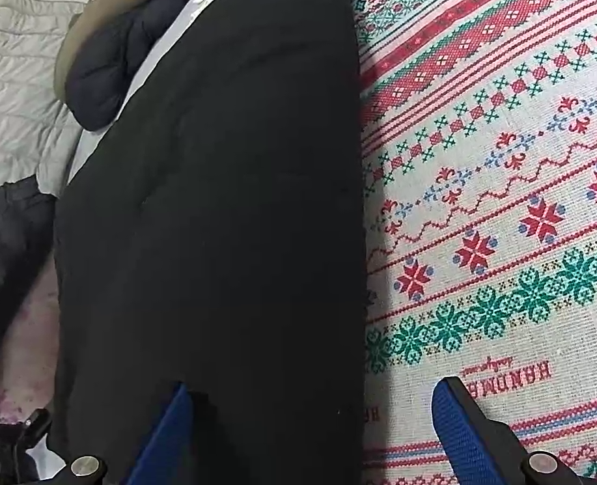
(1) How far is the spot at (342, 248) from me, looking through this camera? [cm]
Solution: 15.5 centimetres.
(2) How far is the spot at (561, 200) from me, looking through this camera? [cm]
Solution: 12.1 centimetres.
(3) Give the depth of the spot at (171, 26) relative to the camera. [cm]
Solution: 67.7 centimetres.
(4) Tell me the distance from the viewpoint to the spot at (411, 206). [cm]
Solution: 17.3 centimetres.
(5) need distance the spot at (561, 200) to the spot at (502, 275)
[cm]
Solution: 3.6 centimetres.
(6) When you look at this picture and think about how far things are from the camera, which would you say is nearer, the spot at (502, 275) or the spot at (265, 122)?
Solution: The spot at (502, 275).
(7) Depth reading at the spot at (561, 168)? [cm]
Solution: 12.3 centimetres.
